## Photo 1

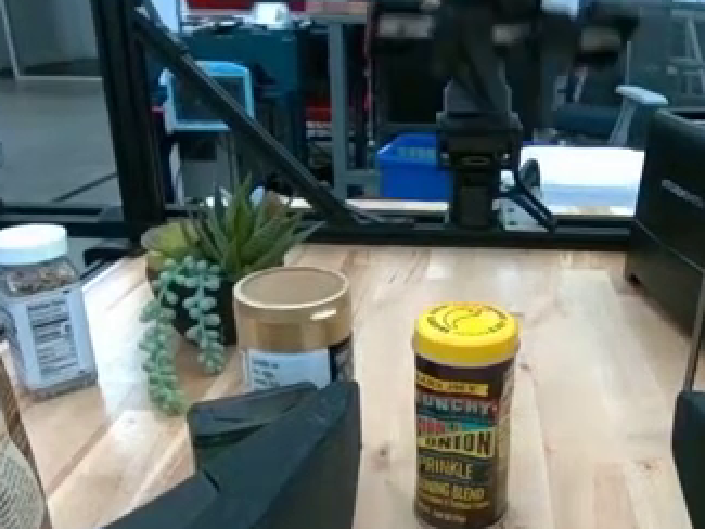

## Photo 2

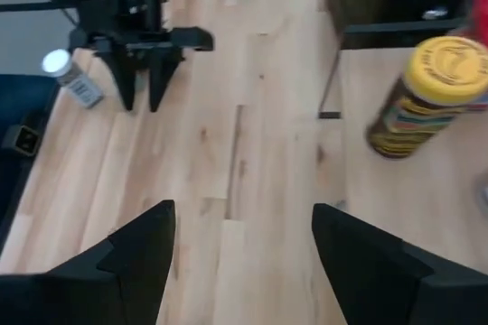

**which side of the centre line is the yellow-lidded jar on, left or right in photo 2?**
Right

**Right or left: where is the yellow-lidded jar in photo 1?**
Right

